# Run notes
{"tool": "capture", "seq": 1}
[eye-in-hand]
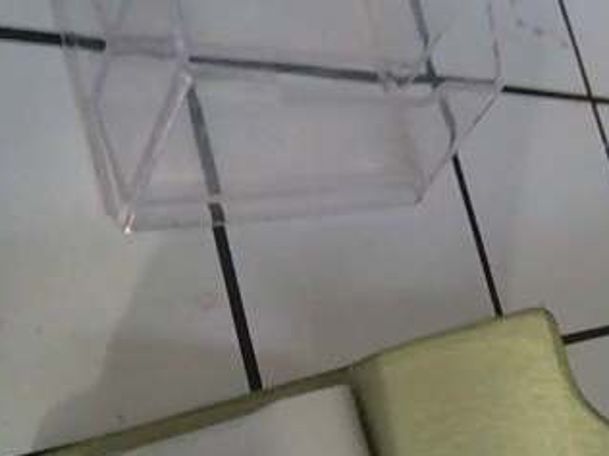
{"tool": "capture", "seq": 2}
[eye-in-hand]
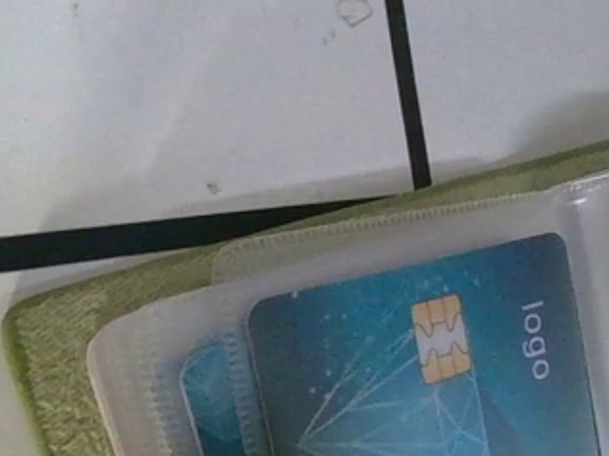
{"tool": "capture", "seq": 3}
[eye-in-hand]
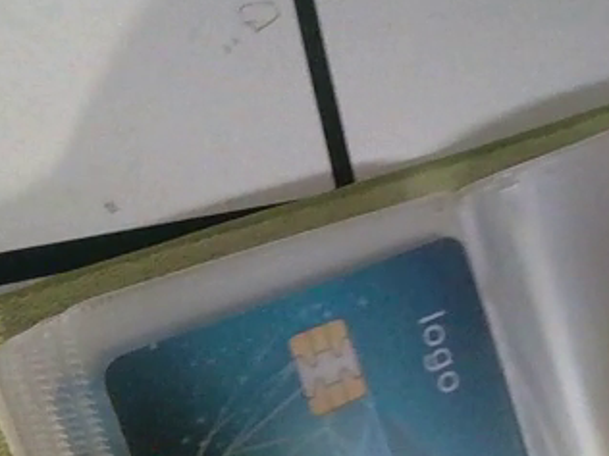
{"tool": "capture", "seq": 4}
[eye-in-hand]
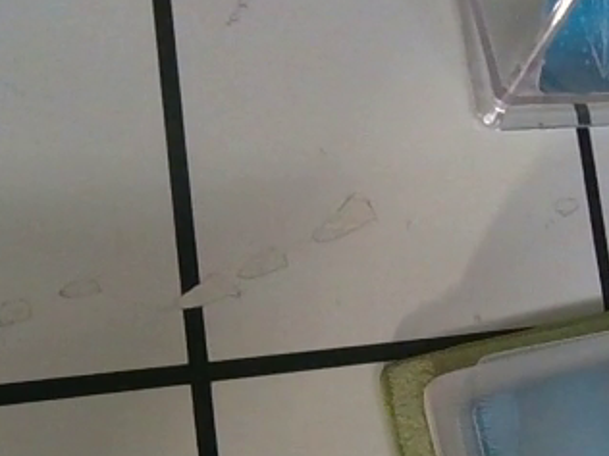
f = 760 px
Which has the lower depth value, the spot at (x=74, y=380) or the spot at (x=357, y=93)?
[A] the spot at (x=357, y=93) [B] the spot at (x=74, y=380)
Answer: [B] the spot at (x=74, y=380)
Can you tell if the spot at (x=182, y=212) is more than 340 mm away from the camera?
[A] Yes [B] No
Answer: [B] No
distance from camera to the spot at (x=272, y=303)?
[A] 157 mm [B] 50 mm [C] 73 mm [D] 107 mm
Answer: [A] 157 mm
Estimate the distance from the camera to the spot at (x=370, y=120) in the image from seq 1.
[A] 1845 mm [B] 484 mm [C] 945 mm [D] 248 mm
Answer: [D] 248 mm
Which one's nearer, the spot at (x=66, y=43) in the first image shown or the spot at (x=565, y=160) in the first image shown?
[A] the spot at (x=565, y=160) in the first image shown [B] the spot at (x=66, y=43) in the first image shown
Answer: [B] the spot at (x=66, y=43) in the first image shown
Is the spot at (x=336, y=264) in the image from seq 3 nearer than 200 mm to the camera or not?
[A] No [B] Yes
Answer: [B] Yes
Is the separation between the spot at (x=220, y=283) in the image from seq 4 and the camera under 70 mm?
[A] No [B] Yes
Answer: [A] No
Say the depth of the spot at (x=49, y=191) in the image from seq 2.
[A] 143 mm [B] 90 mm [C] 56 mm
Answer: [B] 90 mm
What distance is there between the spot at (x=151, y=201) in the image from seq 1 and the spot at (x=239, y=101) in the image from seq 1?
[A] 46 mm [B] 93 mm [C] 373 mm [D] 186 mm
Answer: [A] 46 mm
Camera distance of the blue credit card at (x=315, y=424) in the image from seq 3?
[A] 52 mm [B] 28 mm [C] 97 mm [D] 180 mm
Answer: [C] 97 mm
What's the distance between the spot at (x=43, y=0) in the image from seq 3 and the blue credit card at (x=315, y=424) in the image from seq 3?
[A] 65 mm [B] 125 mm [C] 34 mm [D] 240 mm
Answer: [A] 65 mm
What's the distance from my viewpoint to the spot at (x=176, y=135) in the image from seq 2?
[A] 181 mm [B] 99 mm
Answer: [B] 99 mm
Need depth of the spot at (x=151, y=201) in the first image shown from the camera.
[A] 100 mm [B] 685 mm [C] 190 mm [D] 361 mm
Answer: [C] 190 mm
